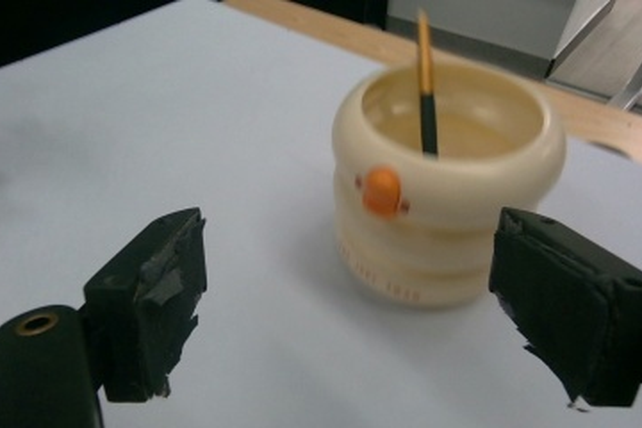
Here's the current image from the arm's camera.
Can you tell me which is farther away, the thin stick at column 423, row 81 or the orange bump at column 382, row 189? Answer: thin stick
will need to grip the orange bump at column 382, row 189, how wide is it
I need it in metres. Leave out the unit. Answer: 0.016
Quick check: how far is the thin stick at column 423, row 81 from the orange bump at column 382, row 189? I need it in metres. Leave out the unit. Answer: 0.077
